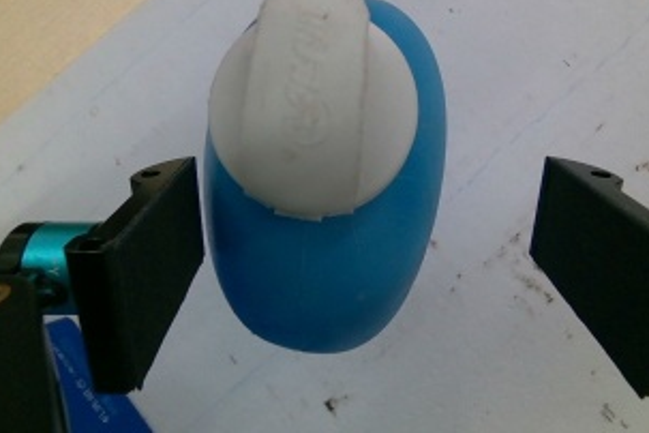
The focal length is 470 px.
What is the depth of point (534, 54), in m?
0.26
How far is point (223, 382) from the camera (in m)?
0.25
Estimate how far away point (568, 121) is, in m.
0.26
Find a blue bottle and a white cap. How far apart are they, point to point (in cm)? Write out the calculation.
Blue bottle: pixel (326, 148), depth ≈ 6.3 cm
White cap: pixel (313, 112), depth ≈ 6.2 cm
Difference across the image ≈ 0.5 cm
Depth difference = 6.3 − 6.2 = 0.1 cm
Total distance = √(difference across the image² + depth difference²) = √(0.5² + 0.1²) = 0.5 cm
